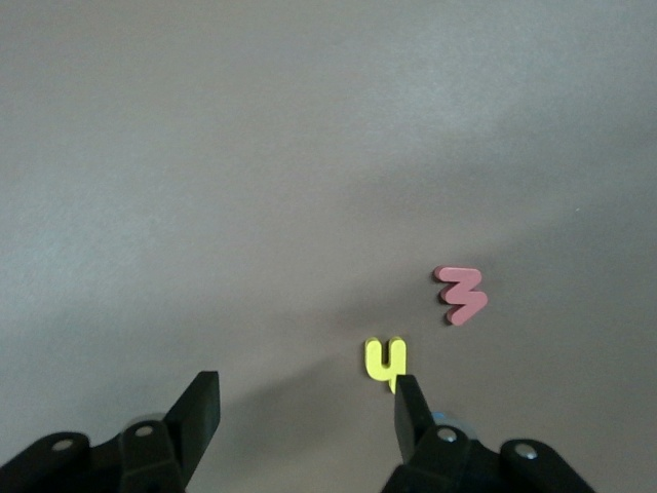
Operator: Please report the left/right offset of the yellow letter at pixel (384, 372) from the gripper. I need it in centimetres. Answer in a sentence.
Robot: The side offset from the fingertips to the yellow letter at pixel (384, 372) works out to 4.1 cm to the right.
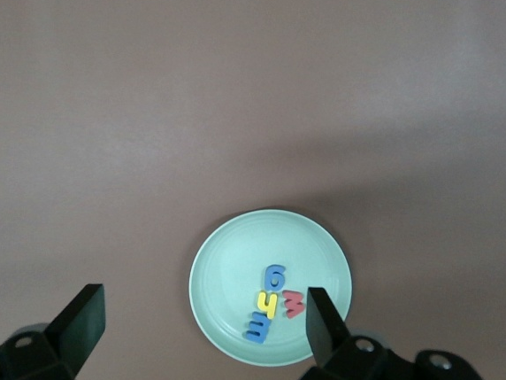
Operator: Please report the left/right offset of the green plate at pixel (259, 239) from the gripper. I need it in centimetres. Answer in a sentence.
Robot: The side offset from the fingertips to the green plate at pixel (259, 239) works out to 5.0 cm to the right.
